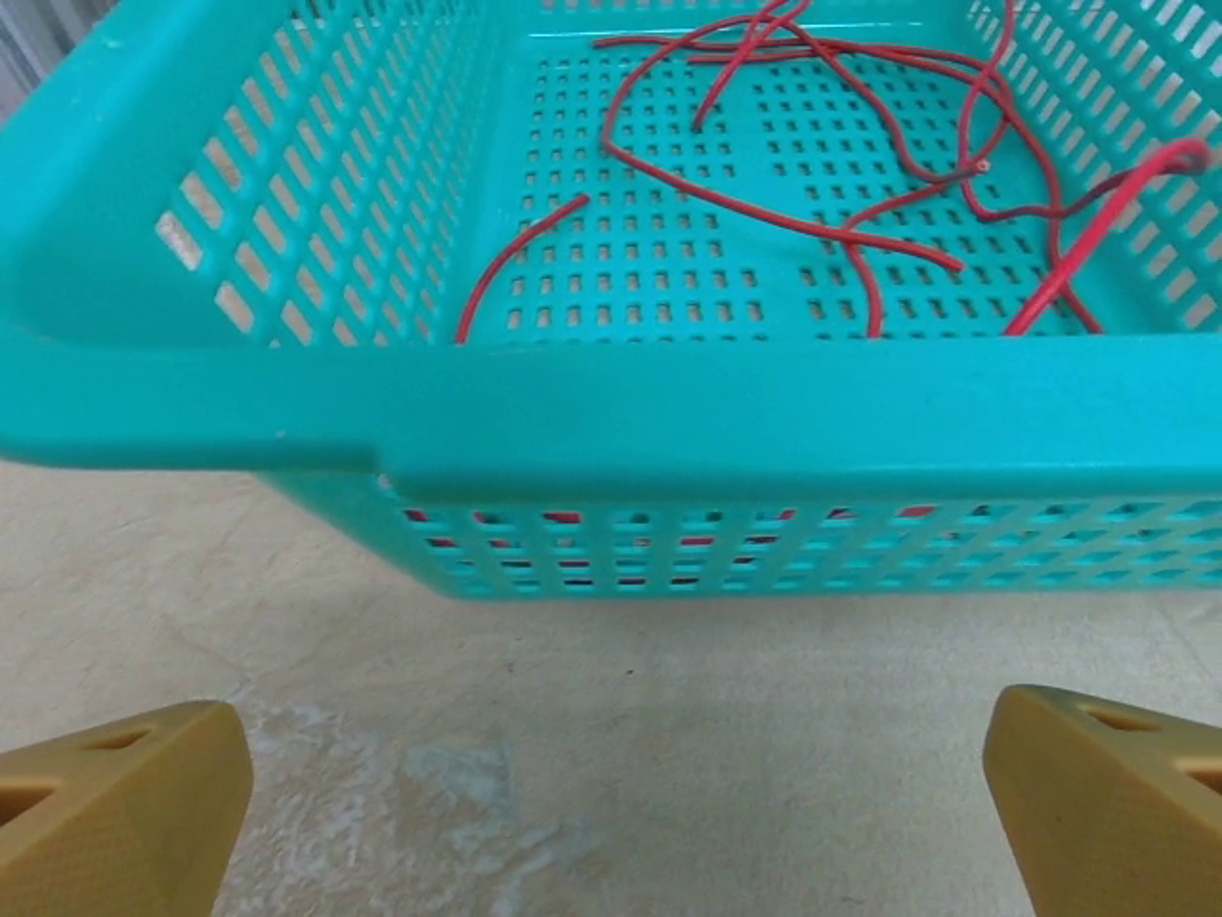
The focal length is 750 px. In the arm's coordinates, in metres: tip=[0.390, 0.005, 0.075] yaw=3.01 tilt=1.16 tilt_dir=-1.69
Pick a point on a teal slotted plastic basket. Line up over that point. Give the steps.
Teal slotted plastic basket: at (575, 409)
Going straight down, the gripper lands at: (617, 840)
Offset right in the image ≈ -0.001 m
Offset up in the image ≈ 0.011 m
Image right, in the arm's axes = (cos(yaw), sin(yaw)) = (cos(3.01), sin(3.01)) = (-0.991, 0.131)
Image up, in the arm's axes = (-sin(yaw), cos(yaw)) = (-0.131, -0.991)
Move = offset right * image right + offset up * image up = -0.001 * (-0.991, 0.131) + 0.011 * (-0.131, -0.991) = (0.000, -0.011) m
Goal = tip + move = (0.390, 0.005) + (0.000, -0.011) = (0.390, -0.006) m
Distance to move = sqrt(0.000^2 + (-0.011)^2) = 0.011 m
Already lined up (within 0.02 m)? 0.011 < 0.02, so yes
